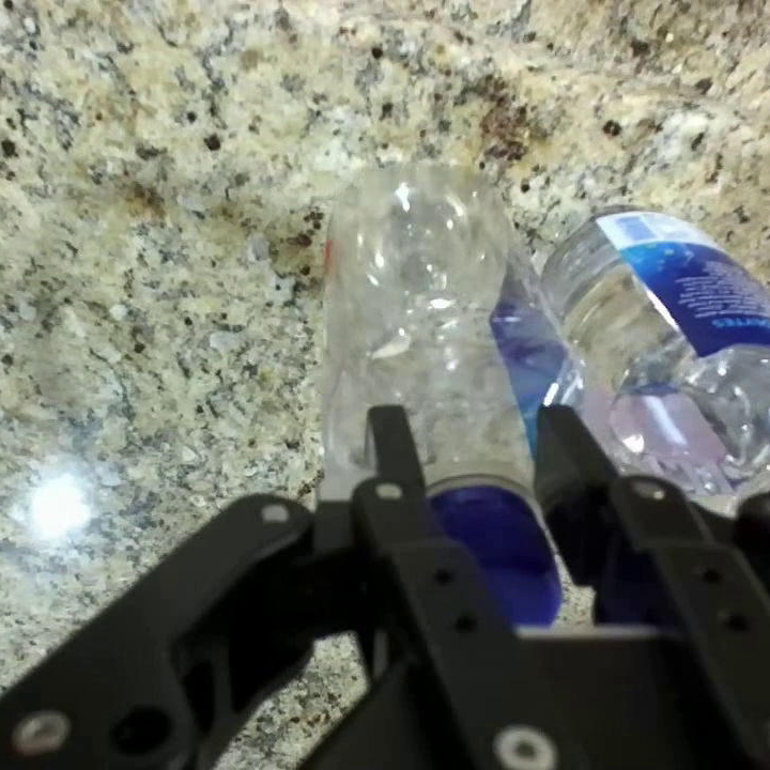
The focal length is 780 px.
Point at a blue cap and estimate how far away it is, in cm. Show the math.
Location: (486, 514)
Edge pixels: (464, 486), (557, 613)
Apparent size = √((557 − 464)² + (613 − 486)²) = 157 px
Real size ≈ 2.8 cm
Distance from the camera = focal length × real size / apparent size = 780 × 2.8 / 157 = 13.9 cm
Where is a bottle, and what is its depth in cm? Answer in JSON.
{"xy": [443, 340], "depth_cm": 18.0}
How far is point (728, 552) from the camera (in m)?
0.104
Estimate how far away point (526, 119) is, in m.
0.301
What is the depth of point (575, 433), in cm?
15.5
